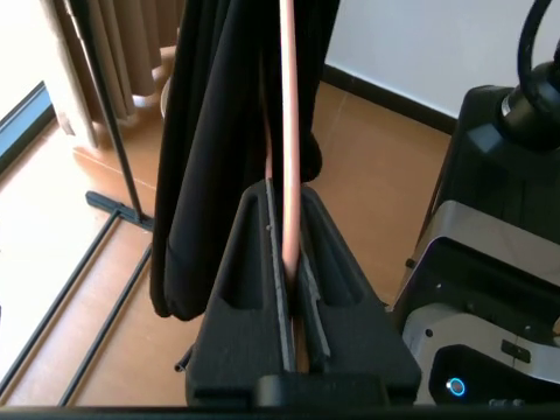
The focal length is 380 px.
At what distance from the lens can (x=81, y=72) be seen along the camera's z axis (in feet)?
3.412

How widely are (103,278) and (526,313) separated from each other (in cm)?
108.1

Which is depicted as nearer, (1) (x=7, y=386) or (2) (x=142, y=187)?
(1) (x=7, y=386)

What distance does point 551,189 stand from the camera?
1.531 feet

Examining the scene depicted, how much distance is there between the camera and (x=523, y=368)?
0.371 m

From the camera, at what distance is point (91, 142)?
1.257m

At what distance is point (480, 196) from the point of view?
1.474ft

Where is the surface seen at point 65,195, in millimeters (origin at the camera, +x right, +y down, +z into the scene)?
(-727, -50, 1227)

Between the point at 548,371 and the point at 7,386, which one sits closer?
the point at 548,371

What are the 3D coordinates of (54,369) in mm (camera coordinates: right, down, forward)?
(-626, 443, 994)

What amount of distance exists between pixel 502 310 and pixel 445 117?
4.492 feet

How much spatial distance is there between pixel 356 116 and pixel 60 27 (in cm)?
113.8

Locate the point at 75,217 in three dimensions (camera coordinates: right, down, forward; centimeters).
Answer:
(-67.9, 2.5, 120.0)

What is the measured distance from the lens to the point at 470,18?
1308mm

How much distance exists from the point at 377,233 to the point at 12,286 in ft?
3.940

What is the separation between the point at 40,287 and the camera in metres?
1.081

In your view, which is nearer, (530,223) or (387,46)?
(530,223)

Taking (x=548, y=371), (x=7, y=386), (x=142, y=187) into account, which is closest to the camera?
(x=548, y=371)

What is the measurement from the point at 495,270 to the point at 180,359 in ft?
2.976

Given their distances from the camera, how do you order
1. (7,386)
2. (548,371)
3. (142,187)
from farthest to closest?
(142,187), (7,386), (548,371)

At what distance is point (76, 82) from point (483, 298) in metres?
1.110

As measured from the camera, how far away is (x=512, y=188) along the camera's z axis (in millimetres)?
460

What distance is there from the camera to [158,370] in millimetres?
1045
